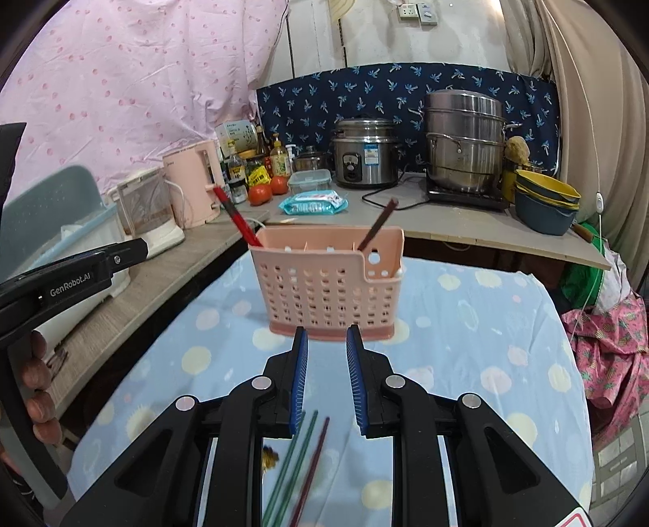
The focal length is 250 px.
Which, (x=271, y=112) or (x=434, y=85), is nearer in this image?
(x=434, y=85)

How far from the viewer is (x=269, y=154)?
104.3 cm

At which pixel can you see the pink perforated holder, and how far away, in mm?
(329, 292), 305 mm

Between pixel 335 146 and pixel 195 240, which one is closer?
pixel 195 240

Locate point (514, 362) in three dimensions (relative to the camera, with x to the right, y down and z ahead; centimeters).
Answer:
(26.9, 12.8, 26.6)

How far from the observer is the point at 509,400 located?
8.71 inches

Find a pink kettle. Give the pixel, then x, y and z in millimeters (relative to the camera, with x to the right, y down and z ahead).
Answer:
(193,185), at (-384, -252, 622)

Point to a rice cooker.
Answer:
(365,156)

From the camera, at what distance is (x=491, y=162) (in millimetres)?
587

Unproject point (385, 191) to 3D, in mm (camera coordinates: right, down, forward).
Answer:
(210, -290, 849)

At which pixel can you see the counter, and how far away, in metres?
(446, 227), 0.576 metres

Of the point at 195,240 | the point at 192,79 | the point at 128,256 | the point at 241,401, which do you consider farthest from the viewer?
the point at 192,79

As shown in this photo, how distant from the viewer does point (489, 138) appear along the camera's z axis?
539 mm

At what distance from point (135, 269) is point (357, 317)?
21.80 inches

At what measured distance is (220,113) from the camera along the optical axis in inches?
35.72

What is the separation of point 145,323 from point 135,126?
0.643 m

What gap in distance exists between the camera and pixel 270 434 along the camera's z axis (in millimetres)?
65

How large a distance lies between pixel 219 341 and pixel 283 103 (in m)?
1.166

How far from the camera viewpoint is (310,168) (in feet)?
3.385

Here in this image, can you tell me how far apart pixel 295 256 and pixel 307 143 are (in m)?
1.087

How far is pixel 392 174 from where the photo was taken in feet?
2.813
